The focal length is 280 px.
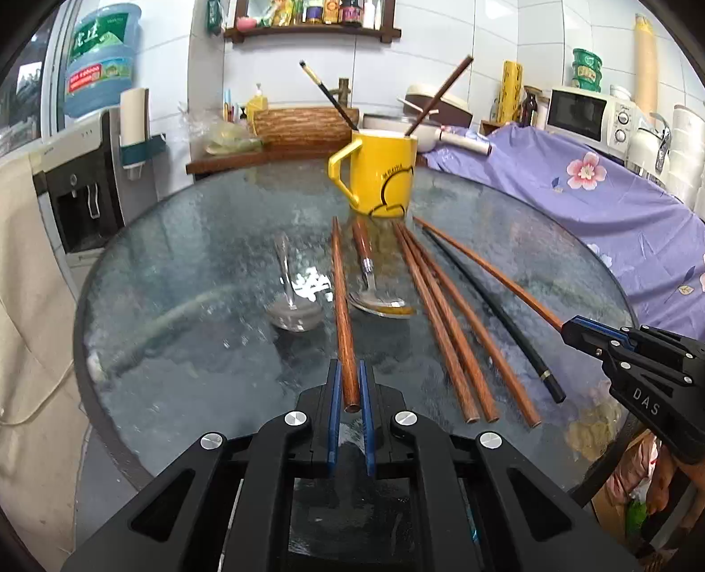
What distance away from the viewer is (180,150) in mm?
723

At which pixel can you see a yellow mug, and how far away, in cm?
[380, 174], 30.8 cm

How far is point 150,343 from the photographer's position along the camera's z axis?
5.97 inches

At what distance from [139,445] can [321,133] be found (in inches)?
35.40

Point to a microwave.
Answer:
(585,116)

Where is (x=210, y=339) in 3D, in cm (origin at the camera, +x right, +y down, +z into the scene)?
(-9.4, 3.5, 16.2)

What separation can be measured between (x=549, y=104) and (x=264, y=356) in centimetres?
139.8

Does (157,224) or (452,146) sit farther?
(452,146)

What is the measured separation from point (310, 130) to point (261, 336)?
2.617ft

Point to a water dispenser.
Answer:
[85, 183]

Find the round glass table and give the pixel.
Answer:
(174, 245)

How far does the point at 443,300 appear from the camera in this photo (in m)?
0.199

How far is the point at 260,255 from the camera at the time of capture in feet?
0.819

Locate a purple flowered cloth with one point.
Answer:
(598,205)

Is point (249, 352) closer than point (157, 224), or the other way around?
point (249, 352)

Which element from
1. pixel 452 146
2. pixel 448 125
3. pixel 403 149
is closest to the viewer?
pixel 403 149

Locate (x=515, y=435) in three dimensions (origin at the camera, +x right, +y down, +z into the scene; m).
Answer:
(0.090, 0.082, 0.115)

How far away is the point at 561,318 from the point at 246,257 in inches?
11.99

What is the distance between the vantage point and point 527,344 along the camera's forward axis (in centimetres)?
16.9

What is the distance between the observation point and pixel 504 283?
22.3 cm

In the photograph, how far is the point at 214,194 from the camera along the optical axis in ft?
1.355

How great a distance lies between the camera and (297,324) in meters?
0.167
